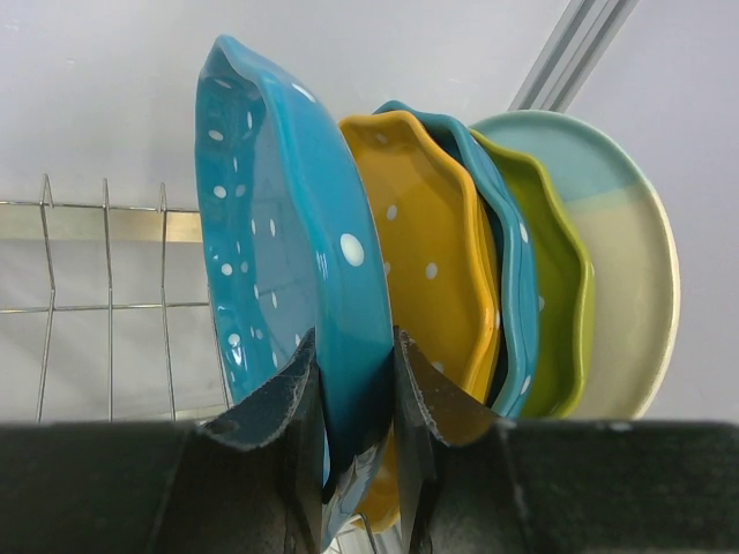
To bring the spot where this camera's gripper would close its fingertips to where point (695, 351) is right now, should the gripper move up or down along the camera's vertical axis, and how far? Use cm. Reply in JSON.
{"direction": "down", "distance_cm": 2.8}

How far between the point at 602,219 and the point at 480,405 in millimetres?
157

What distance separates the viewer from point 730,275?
0.912ft

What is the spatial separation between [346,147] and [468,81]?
26.6 centimetres

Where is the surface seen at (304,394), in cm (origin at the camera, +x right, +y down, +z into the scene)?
(-1.3, 2.4, 9.2)

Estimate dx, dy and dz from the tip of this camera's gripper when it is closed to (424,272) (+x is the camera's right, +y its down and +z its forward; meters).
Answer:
(0.024, -0.023, 0.024)

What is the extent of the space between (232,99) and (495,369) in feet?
0.503

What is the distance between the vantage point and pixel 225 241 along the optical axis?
0.775ft

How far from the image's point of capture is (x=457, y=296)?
6.25 inches

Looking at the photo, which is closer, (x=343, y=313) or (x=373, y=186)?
(x=343, y=313)

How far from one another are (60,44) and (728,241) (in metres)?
0.400

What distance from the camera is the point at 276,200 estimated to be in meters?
0.189

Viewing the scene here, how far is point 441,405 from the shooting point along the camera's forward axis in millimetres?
85

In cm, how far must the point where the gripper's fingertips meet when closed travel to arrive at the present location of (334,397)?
4.3

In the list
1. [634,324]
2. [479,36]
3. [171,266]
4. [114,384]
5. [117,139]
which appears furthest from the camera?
[114,384]

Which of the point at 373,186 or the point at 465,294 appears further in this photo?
the point at 373,186

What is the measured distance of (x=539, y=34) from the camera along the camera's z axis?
0.333m

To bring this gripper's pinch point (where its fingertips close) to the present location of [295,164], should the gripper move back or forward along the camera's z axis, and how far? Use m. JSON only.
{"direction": "back", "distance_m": 0.044}

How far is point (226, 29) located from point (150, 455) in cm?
27.9

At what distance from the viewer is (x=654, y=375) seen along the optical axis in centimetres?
18.2

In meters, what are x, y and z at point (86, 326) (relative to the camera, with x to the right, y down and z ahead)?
(-0.241, 0.041, 0.383)

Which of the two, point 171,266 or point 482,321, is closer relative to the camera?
point 482,321

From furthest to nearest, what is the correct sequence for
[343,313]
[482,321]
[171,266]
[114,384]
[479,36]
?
[114,384], [171,266], [479,36], [482,321], [343,313]

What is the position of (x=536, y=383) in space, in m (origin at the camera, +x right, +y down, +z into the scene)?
(0.071, 0.044, 0.188)

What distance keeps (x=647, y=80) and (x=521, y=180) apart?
7.59 inches

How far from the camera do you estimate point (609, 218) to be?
20.4cm

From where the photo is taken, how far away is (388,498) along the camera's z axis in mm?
162
